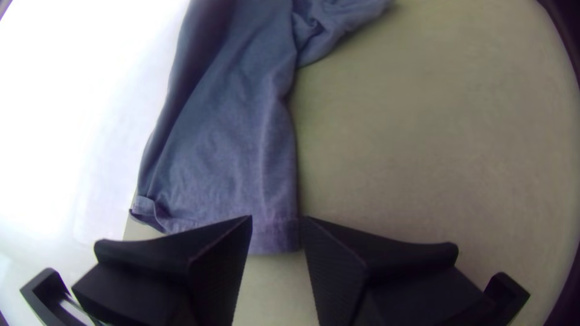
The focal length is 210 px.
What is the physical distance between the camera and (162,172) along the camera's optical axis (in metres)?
0.212

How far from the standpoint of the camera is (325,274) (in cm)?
7.0

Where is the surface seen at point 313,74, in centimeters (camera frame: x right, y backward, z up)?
(3.4, -17.0, 8.2)

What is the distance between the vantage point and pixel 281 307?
0.109 metres

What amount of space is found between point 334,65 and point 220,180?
0.460 ft

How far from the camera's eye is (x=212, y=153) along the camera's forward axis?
185 millimetres

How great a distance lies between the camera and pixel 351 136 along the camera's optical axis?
0.418 feet

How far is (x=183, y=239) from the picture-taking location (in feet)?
0.197

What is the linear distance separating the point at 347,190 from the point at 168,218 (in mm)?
181

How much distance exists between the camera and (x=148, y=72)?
0.462m

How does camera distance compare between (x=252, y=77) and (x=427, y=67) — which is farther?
(x=252, y=77)

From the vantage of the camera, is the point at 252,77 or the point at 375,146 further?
the point at 252,77

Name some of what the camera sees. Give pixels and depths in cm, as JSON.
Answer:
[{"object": "shirt", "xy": [236, 151], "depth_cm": 17.3}]

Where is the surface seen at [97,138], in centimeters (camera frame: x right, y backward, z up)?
(-43.9, -37.1, 7.0)

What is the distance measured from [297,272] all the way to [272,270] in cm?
1.8

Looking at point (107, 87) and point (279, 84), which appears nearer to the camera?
point (279, 84)

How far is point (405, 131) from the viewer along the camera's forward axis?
0.107m
